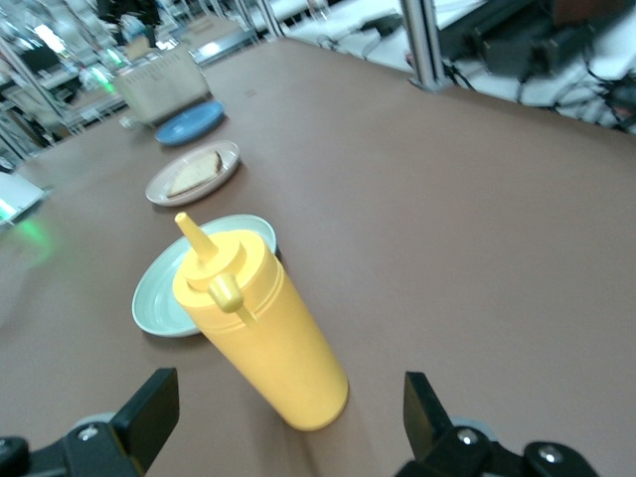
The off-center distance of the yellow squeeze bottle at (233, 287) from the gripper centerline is 3.5 centimetres to the left.
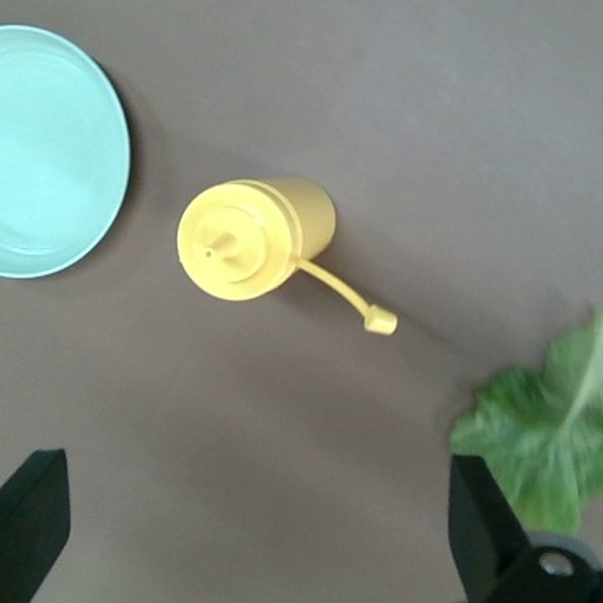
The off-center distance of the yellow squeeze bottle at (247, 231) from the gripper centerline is 1.9 centimetres to the left.
